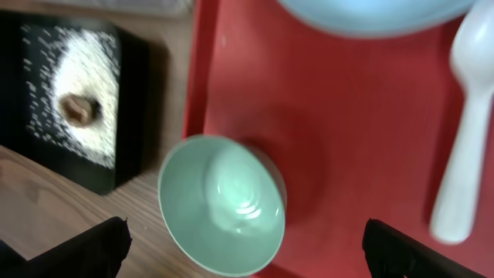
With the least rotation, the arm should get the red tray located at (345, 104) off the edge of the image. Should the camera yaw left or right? left
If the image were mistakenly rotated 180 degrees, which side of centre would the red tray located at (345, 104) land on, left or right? left
